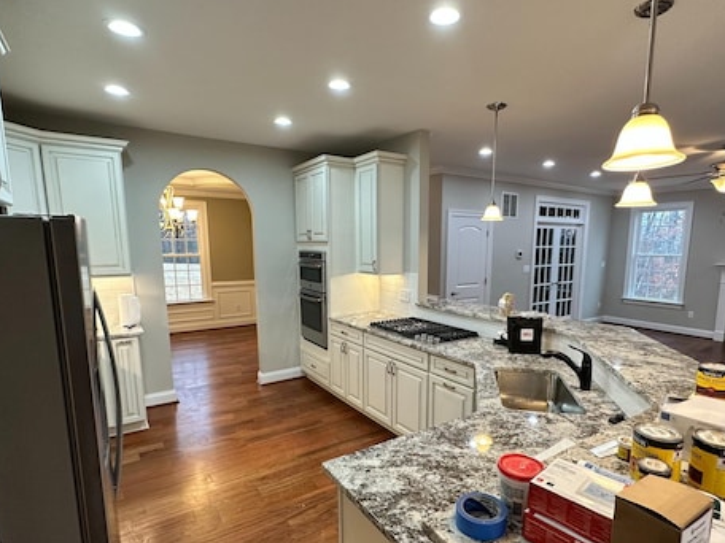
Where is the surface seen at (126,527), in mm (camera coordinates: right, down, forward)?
(-1324, 1466, 2254)

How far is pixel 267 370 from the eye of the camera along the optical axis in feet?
15.2

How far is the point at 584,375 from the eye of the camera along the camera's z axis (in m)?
1.93

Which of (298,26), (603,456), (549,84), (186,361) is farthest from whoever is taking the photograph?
(186,361)

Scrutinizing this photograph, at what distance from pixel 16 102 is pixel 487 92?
3400 millimetres

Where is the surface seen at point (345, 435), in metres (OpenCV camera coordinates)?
(-0.12, 1.41, 3.28)

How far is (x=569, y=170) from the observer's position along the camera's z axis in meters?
5.61

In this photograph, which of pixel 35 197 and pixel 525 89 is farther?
pixel 35 197

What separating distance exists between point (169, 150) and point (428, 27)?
2.92 m

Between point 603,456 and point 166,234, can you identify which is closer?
point 603,456

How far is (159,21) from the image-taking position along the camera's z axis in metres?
2.04

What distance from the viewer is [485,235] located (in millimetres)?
6033

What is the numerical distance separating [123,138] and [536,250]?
19.3 feet

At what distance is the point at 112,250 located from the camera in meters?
3.49

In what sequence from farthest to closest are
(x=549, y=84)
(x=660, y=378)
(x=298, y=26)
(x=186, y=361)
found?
1. (x=186, y=361)
2. (x=549, y=84)
3. (x=298, y=26)
4. (x=660, y=378)

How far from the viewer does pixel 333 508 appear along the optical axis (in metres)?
2.33

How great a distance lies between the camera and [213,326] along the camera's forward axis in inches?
299

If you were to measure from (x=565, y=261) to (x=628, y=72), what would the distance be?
5385mm

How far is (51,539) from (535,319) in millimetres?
2516

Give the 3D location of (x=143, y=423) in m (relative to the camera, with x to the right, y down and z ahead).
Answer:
(-1.87, 1.34, 3.52)

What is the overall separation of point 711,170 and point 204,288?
8170 mm

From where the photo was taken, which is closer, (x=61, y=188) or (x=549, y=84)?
(x=549, y=84)

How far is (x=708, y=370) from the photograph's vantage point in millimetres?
1145
